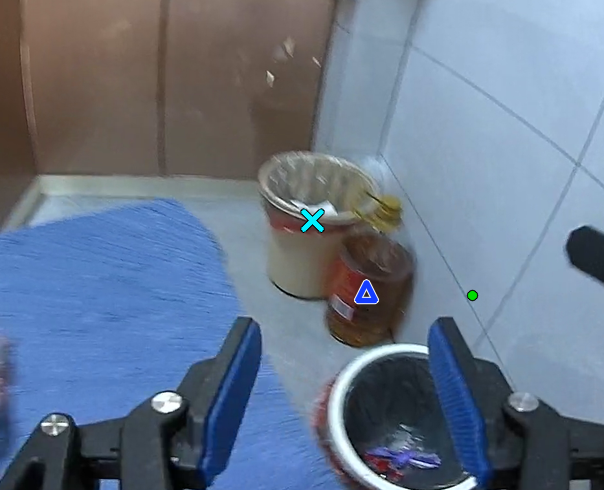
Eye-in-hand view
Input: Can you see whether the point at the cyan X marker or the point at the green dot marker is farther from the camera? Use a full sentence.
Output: Between the point at the cyan X marker and the point at the green dot marker, the object deeper in the scene is the point at the cyan X marker.
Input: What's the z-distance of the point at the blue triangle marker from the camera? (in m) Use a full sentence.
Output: The camera sees the point at the blue triangle marker at a depth of 0.780m.
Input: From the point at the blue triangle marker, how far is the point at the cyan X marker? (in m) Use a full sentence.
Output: In the real scene, the point at the blue triangle marker and the point at the cyan X marker are separated by 0.179m, point to point.
